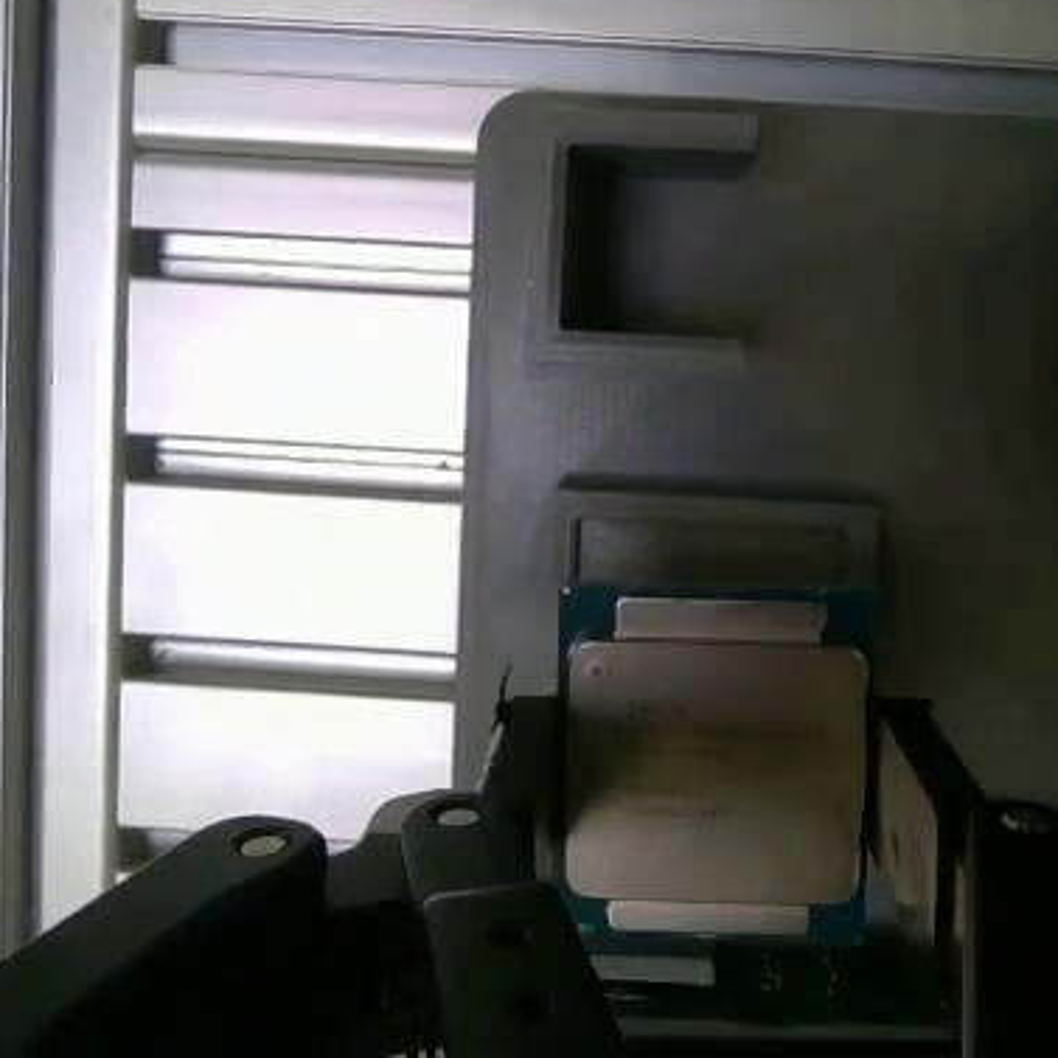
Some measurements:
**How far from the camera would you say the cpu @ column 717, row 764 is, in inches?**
6.1

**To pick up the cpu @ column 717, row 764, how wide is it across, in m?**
0.043

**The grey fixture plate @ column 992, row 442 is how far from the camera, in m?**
0.205

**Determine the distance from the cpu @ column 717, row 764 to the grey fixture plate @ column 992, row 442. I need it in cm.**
8.5

